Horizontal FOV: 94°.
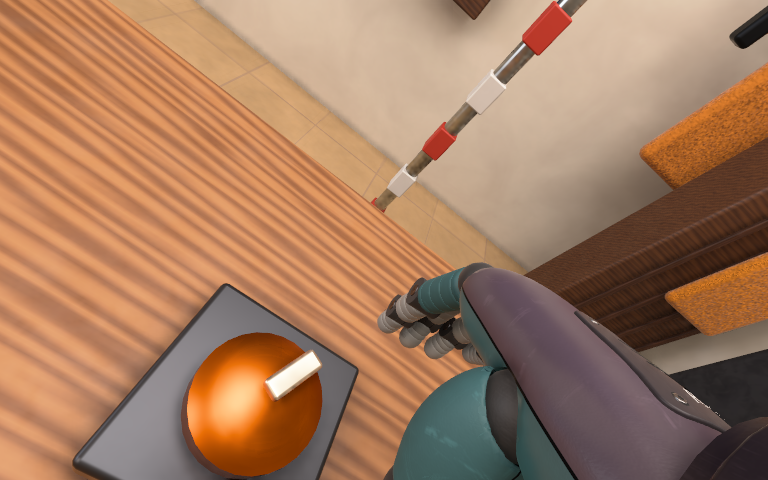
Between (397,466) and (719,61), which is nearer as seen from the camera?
(397,466)

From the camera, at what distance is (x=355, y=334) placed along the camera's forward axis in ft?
1.217

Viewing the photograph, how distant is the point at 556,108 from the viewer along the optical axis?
5.482 ft

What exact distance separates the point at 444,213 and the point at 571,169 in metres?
0.693

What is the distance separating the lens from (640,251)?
1.297 m

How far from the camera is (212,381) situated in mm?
224

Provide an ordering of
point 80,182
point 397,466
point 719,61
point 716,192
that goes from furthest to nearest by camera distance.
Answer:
point 719,61 → point 716,192 → point 80,182 → point 397,466

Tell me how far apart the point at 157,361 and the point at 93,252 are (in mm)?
108

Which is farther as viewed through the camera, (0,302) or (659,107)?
(659,107)

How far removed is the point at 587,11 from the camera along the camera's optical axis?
4.667 ft

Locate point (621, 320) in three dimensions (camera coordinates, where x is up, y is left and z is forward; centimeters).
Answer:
(-33.9, -100.1, 151.3)

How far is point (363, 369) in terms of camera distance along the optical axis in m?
0.355

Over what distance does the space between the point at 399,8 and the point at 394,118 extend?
19.66 inches

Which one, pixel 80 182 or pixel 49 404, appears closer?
pixel 49 404

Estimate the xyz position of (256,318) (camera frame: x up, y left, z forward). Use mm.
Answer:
(-63, 103, 289)

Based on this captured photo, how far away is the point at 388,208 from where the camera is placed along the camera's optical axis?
71.95 inches

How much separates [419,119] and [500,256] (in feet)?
3.169

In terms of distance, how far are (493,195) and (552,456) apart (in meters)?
2.079

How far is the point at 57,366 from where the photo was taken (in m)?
0.230

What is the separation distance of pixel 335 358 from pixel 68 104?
0.334 metres

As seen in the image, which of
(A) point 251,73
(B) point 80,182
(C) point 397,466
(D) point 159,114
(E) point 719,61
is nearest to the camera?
(C) point 397,466

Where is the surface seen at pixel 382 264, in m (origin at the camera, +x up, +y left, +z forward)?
(-0.031, 0.002, 0.448)

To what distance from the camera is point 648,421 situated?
66 mm
